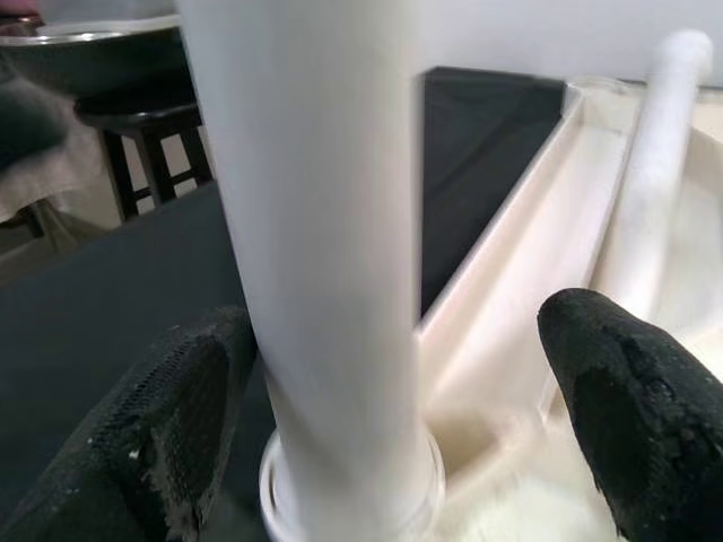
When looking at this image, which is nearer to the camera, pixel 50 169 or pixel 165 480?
pixel 165 480

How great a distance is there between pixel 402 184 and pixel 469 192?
330mm

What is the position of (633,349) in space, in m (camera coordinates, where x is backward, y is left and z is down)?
(-0.070, -0.042, 0.013)

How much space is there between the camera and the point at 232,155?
66 millimetres

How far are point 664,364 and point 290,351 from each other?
0.197 ft

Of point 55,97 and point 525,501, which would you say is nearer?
point 525,501

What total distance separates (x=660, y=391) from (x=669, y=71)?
0.402 metres

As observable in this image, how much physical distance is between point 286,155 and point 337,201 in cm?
1.0

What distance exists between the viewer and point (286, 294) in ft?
0.254

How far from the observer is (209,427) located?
7.4 centimetres

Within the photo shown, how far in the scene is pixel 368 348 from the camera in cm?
8.5

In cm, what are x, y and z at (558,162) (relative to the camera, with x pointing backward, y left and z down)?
(-39.7, -17.1, -9.0)

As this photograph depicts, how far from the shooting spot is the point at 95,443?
0.059m

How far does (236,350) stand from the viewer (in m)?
0.084

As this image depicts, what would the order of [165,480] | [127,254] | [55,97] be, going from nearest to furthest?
1. [165,480]
2. [127,254]
3. [55,97]

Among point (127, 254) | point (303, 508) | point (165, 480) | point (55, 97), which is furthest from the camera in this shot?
point (55, 97)

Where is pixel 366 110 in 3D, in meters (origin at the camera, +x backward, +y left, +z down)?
(-0.066, -0.001, -0.023)

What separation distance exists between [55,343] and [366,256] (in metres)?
0.266

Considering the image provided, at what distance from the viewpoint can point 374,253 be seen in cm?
7.8

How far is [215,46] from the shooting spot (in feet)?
0.206

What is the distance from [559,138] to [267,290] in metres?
0.397

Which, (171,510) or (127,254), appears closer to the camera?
(171,510)

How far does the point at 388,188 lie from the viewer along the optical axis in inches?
2.94
